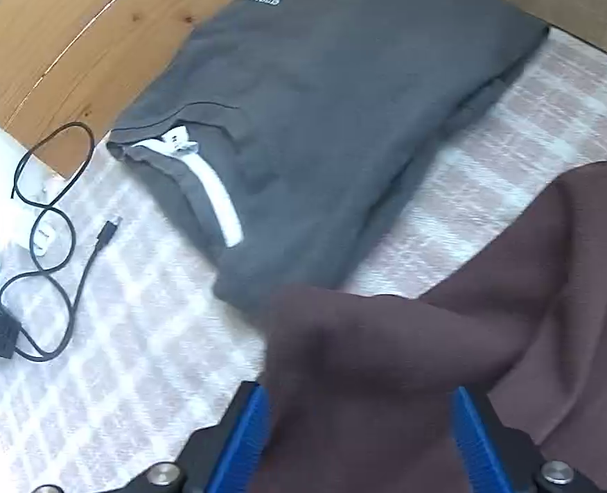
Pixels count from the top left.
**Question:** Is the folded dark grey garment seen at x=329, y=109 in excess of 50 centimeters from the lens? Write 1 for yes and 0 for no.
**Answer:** 0

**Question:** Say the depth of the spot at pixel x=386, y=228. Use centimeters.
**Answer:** 21.4 centimeters

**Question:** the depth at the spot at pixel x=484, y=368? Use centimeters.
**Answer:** 16.3 centimeters

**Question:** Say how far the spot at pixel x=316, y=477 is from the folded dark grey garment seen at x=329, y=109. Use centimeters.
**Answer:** 19.0 centimeters

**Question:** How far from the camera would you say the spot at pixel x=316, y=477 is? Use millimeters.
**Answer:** 173 millimeters

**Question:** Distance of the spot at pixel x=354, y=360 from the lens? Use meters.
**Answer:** 0.169 meters

